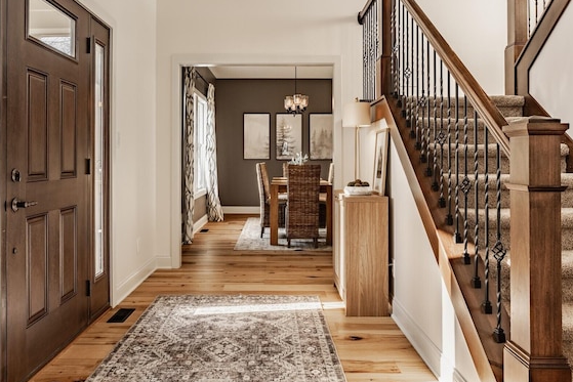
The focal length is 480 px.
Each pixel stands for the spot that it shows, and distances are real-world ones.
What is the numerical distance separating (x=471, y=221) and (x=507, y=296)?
47 centimetres

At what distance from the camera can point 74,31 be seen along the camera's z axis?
3015mm

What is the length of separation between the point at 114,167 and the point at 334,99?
2349mm

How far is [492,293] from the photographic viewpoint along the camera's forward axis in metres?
2.17

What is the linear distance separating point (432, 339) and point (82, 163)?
94.4 inches

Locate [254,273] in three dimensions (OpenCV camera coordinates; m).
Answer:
(-0.32, 0.83, 4.81)

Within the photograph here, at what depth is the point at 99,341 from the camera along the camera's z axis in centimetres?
296

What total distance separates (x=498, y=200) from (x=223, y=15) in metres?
3.81

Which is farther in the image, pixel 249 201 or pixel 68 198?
pixel 249 201

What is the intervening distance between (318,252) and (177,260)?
1787 mm

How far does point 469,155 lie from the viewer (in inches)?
124

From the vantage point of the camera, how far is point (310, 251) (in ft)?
19.7

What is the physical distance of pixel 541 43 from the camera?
3.47 meters

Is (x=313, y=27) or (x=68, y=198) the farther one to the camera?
(x=313, y=27)

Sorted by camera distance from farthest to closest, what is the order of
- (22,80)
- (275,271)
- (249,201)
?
(249,201) > (275,271) > (22,80)

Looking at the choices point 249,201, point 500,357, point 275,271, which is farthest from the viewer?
point 249,201

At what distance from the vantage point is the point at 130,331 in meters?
3.12

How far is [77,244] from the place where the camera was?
305 centimetres

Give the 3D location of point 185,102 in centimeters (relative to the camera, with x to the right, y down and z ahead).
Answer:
(-139, -121, 652)

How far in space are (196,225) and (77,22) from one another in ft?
16.9

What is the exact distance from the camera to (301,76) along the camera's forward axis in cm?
954

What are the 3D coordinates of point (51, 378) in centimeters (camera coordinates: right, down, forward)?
(-120, 96, 244)

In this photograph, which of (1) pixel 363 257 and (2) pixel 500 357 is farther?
(1) pixel 363 257
